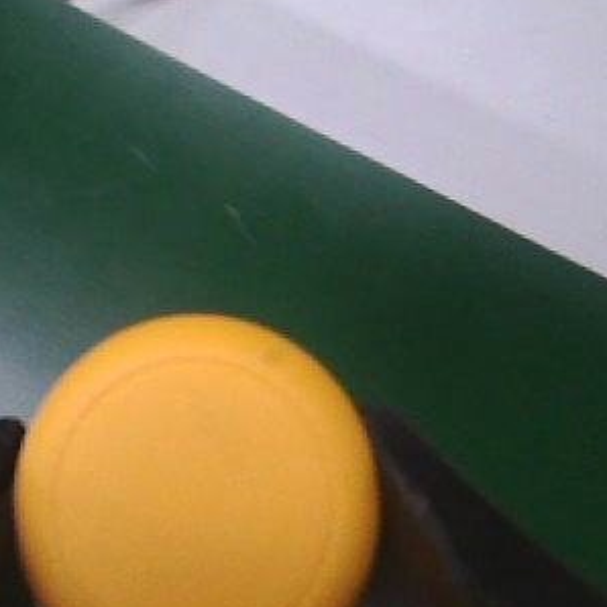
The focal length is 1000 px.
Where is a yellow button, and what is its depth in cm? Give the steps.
Position in the image: (198, 477)
Endpoints: (17, 509), (377, 509)
Size in pixels = 377 - 17 = 360 px
True size ≈ 3.4 cm
Distance from the camera = focal length · true size / size in pixels = 1000 · 3.4 / 360 = 9.4 cm
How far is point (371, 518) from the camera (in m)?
0.10
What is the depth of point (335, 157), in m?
0.26
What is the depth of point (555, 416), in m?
0.24
